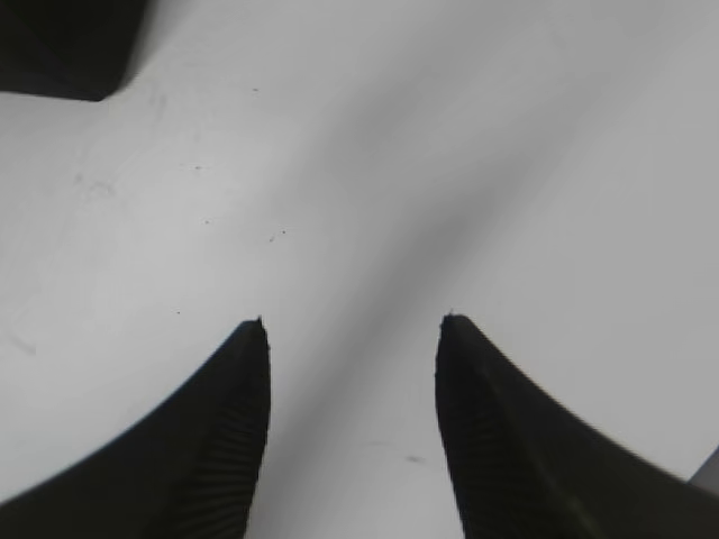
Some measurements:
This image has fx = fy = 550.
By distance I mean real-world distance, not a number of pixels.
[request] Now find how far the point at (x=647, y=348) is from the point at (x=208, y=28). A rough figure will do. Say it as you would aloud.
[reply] Thirty-three centimetres
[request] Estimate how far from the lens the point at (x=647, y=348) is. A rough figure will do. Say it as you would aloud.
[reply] Thirty-six centimetres
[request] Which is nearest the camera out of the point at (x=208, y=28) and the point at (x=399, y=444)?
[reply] The point at (x=208, y=28)
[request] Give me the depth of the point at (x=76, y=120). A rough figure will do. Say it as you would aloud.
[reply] Twenty-nine centimetres
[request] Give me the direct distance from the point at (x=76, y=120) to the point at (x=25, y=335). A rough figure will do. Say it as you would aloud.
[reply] Twelve centimetres
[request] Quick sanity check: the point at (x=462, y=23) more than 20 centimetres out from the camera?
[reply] Yes
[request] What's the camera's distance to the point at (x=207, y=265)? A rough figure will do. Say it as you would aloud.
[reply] Thirty-two centimetres
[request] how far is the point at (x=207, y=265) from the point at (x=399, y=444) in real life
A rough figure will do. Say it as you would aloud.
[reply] Seventeen centimetres
